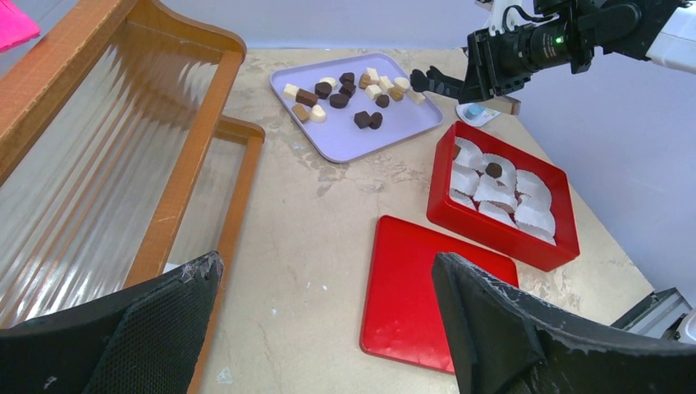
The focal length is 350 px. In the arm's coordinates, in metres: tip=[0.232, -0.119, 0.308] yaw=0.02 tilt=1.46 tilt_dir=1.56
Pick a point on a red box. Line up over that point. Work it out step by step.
Red box: at (451, 215)
Spot straight below the gripper: (260, 378)
Gap right in the image ≈ 0.252 m
Gap up in the image ≈ 0.236 m
Image right, in the arm's axes = (cos(yaw), sin(yaw)) = (cos(0.02), sin(0.02)) = (1.000, 0.020)
Image up, in the arm's axes = (-sin(yaw), cos(yaw)) = (-0.020, 1.000)
Move = gap right * image right + gap up * image up = 0.252 * (1.000, 0.020) + 0.236 * (-0.020, 1.000) = (0.247, 0.241) m
New position = tip + move = (0.232, -0.119) + (0.247, 0.241) = (0.479, 0.122) m
Length of the move = sqrt(0.247^2 + 0.241^2) = 0.345 m
Already lined up (within 0.02 m)? 0.345 >= 0.02, so no
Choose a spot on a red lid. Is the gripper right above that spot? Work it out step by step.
Red lid: at (402, 336)
Spot straight below the gripper: (260, 378)
Gap right in the image ≈ 0.172 m
Gap up in the image ≈ 0.058 m
Image right, in the arm's axes = (cos(yaw), sin(yaw)) = (cos(0.02), sin(0.02)) = (1.000, 0.020)
Image up, in the arm's axes = (-sin(yaw), cos(yaw)) = (-0.020, 1.000)
Move = gap right * image right + gap up * image up = 0.172 * (1.000, 0.020) + 0.058 * (-0.020, 1.000) = (0.171, 0.061) m
New position = tip + move = (0.232, -0.119) + (0.171, 0.061) = (0.403, -0.058) m
Length of the move = sqrt(0.171^2 + 0.061^2) = 0.182 m
Lined up (within 0.02 m)? 0.182 >= 0.02, so no
